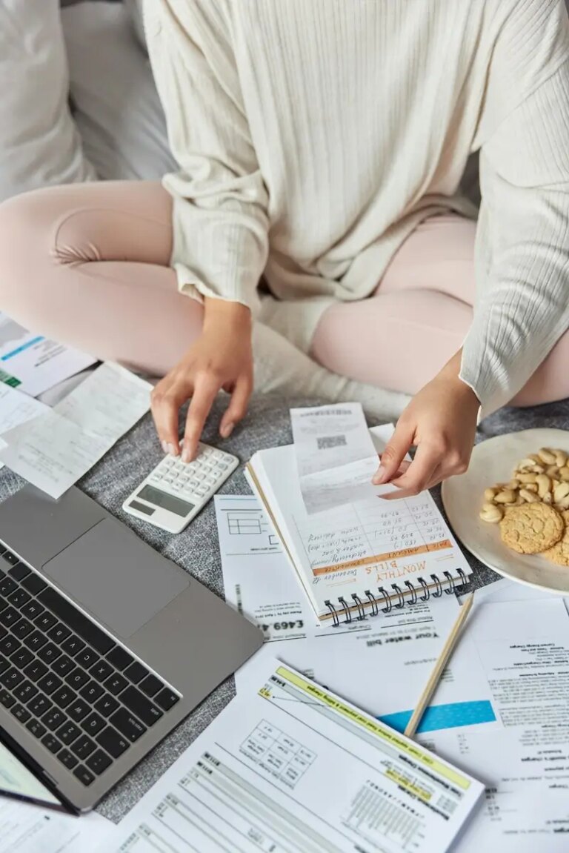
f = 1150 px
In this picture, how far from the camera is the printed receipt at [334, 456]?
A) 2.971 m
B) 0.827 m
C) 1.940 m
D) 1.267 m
D)
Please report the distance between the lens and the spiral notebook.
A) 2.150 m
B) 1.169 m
B)
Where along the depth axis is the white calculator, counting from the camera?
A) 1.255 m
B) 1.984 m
A)
